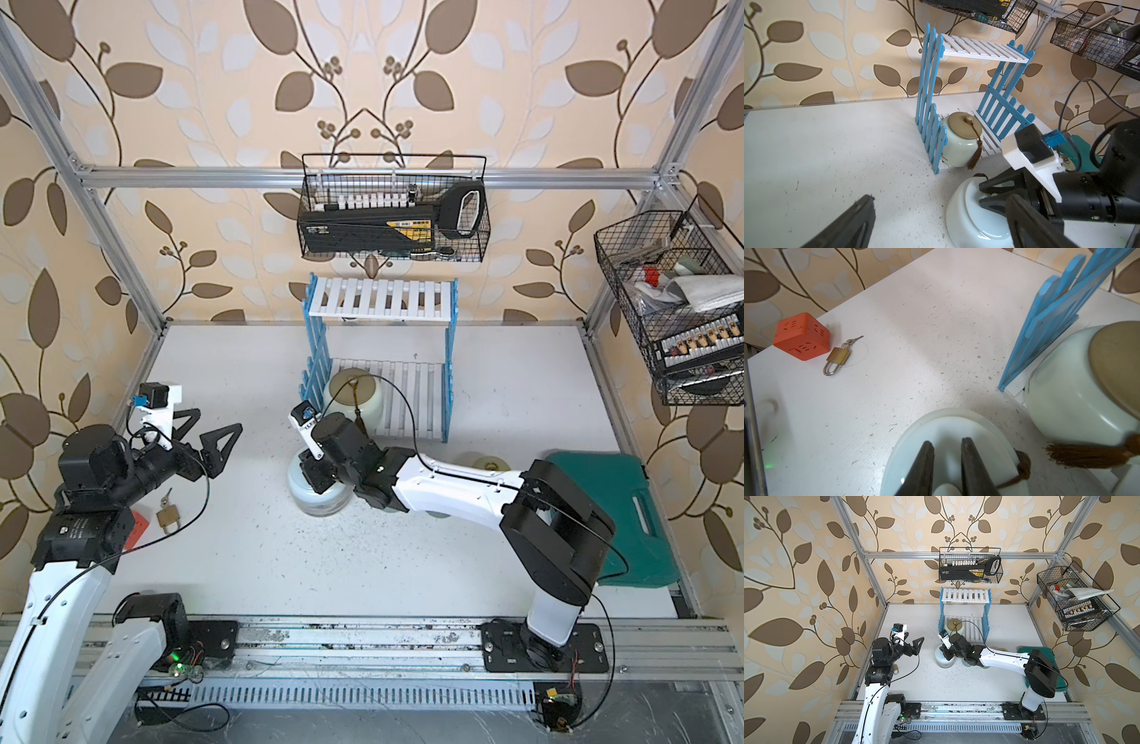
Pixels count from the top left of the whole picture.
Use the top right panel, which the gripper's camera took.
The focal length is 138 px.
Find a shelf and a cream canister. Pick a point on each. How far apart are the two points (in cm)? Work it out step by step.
Shelf: at (983, 48), depth ≈ 35.8 cm
Cream canister: at (959, 147), depth ≈ 35.0 cm
Difference across the image ≈ 24.8 cm
Depth difference = 35.8 - 35.0 = 0.8 cm
Distance = √(difference across the image² + depth difference²) = √(24.8² + 0.8²) = 24.8 cm
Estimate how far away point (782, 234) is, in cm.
24.5
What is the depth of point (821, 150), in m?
0.36
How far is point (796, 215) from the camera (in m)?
0.27
